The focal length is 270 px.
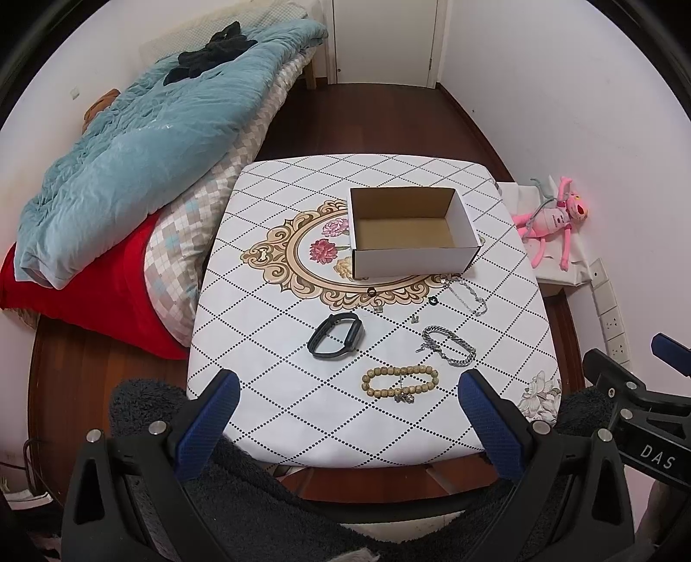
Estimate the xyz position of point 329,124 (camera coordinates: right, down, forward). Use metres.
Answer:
(-0.107, -1.019, 1.370)

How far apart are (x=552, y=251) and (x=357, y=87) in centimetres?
191.5

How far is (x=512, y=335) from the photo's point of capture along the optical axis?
33.9 cm

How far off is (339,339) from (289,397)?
10.1 cm

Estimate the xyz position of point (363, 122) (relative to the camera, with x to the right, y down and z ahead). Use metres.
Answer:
(0.098, -1.051, 1.383)

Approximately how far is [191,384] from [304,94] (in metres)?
2.160

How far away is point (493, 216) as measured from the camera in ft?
1.447

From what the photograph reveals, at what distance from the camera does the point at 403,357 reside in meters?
0.332

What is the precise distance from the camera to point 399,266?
363 mm

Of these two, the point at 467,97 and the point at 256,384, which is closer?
the point at 256,384

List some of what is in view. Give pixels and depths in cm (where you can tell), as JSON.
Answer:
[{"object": "blue quilt", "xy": [129, 151]}, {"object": "thin silver chain", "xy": [468, 296]}, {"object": "table", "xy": [302, 411], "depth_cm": 30.4}, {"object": "black wristband", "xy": [336, 336], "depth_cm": 34.7}, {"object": "wooden bead bracelet", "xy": [401, 383]}, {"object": "open white cardboard box", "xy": [410, 255], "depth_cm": 33.7}]

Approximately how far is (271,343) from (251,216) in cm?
24.1

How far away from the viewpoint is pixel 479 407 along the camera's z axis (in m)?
0.088

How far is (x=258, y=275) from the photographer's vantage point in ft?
1.280

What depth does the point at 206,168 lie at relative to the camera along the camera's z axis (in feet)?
1.545

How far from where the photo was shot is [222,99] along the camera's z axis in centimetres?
46.0

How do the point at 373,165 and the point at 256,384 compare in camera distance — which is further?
the point at 373,165

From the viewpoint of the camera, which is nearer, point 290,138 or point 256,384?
point 256,384
